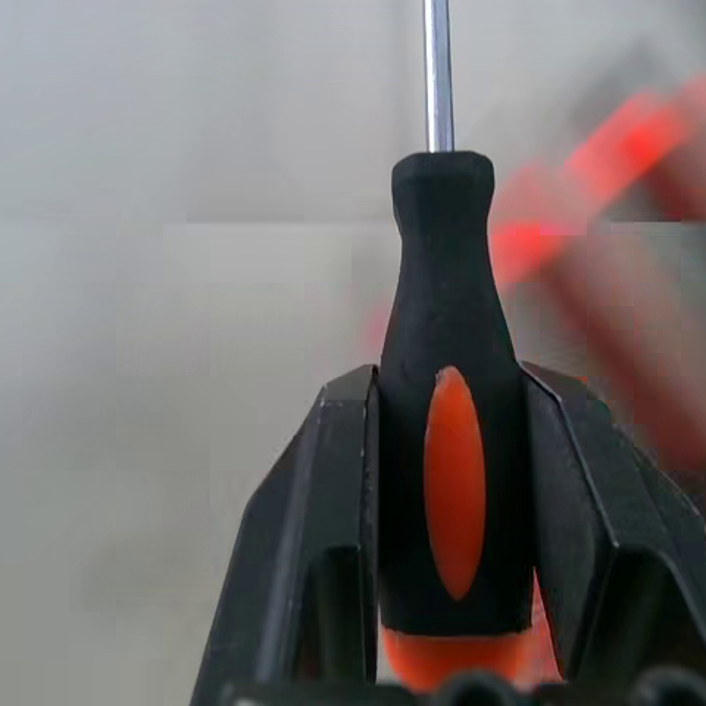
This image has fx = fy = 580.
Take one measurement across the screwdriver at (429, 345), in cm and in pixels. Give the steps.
Actual span: about 1.9 cm
Edge pixels: (383, 345), (511, 345)
Span in the image = 511 - 383 = 128 px
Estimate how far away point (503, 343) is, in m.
0.084
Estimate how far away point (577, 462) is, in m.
0.065
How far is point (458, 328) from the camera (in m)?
0.082
